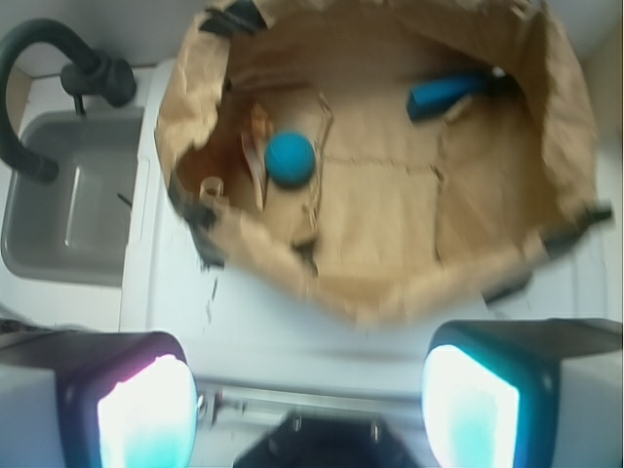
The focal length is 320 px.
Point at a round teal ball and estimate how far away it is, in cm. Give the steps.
Location: (289, 156)
Edge pixels: (290, 132), (290, 186)
Span in pixels = 186 - 132 = 54 px
True span ≈ 4.2 cm
Distance from the camera = focal length · true span / span in pixels = 320 · 4.2 / 54 = 24.9 cm
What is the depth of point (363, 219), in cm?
26.4
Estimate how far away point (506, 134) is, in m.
0.245
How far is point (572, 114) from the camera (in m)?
0.164
